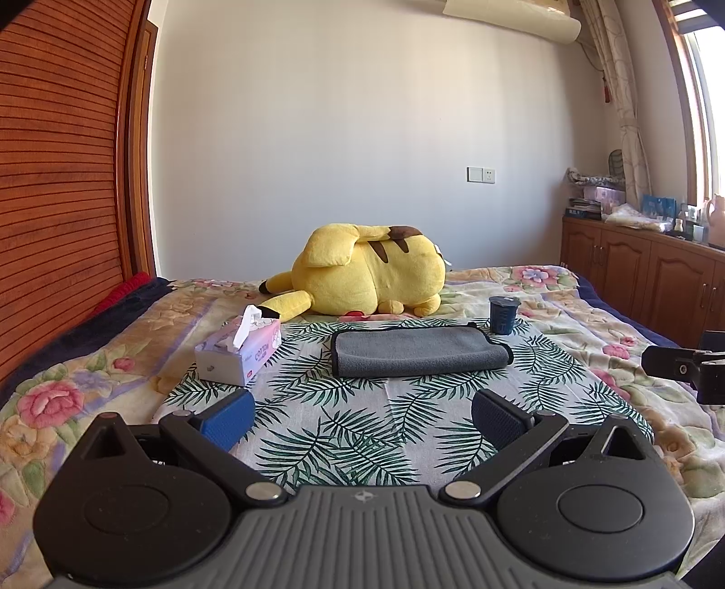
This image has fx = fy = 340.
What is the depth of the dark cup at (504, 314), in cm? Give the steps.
True span ~ 7.8 cm
Edges: (504, 296), (504, 335)
Span in the image = 335 - 296 = 39 px
Distance = focal length * true span / span in the image = 340 * 7.8 / 39 = 68.0 cm
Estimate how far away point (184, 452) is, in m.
0.07
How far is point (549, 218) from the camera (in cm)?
177.1
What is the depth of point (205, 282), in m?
0.99
